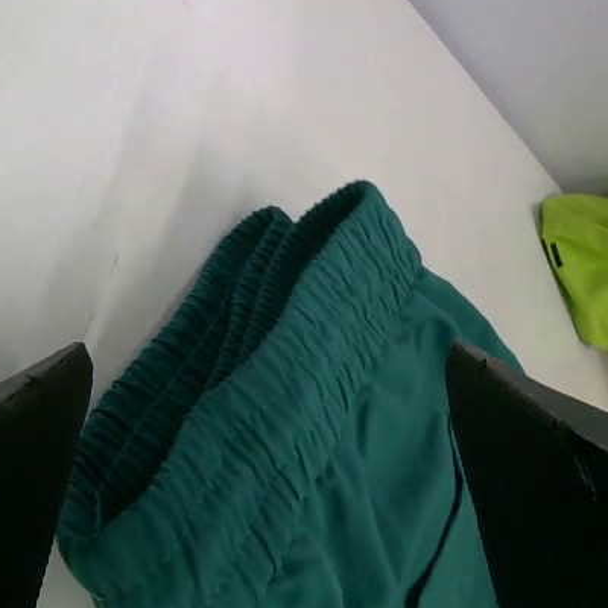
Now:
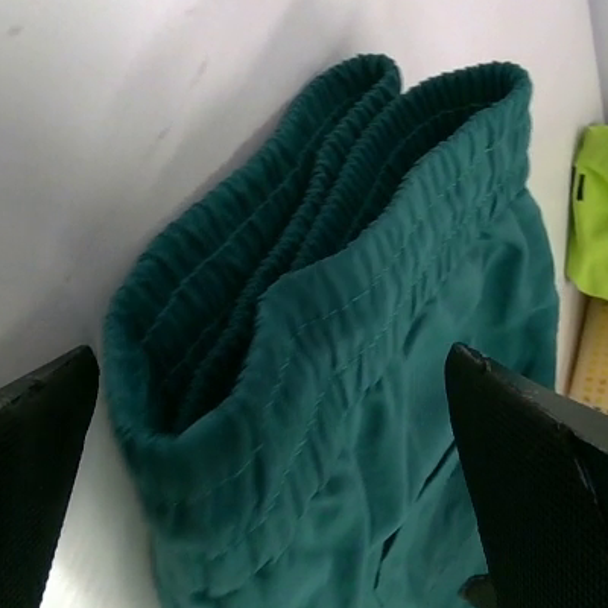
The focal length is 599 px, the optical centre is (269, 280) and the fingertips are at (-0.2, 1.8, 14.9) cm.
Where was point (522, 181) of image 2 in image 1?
[415, 265]
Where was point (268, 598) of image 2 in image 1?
out of view
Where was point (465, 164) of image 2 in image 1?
[346, 267]
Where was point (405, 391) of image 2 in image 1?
[361, 473]
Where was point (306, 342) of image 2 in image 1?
[237, 447]
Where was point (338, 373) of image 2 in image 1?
[279, 468]
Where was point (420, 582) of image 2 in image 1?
out of view
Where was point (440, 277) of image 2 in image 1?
[364, 364]
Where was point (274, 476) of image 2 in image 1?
[209, 561]
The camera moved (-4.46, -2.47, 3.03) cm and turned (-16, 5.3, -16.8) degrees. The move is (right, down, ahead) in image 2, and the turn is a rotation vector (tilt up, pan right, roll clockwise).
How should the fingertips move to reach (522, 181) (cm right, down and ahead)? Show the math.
Same point in image 1: (415, 265)
Lens distortion: small
With the camera's turn undone = (415, 265) rotated by (16, -5.3, 16.8) degrees = (385, 133)
Shift in x = 385 - 522 = -137 px
Pixels from centre = 385 - 269 = 116 px
Depth = (focal length * move right - pixels from centre * move ahead) / shift = (599 * (-4.46) - 116 * 3.03) / (-137) = (-2671.54 - 351.48) / (-137) = -3023.02 / (-137) = 22.1 cm
Right of the camera = (x - centre x) * depth / focal length = (522 - 269) * 22.1 / 599 = 9.3 cm
Down from the camera = (y - centre y) * depth / focal length = (181 - 280) * 22.1 / 599 = -3.7 cm
Offset = (right, down, depth) - fingertips = (9.3, -3.7, 22.1) - (-0.2, 1.8, 14.9) = (9.5, -5.5, 7.2) cm
If I closed now, would that point be between the fingertips? no
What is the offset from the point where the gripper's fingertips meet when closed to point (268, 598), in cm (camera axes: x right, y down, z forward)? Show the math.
Same point in image 1: out of view, so can't triangulate
Depth: about 14.4 cm
Right of the camera: about 0.0 cm
Down from the camera: about 7.8 cm
Offset = (right, down, depth) - fingertips = (0.0, 7.8, 14.4) - (-0.2, 1.8, 14.9) = (0.2, 6.0, -0.5) cm
If I closed now, would that point be between the fingertips? no
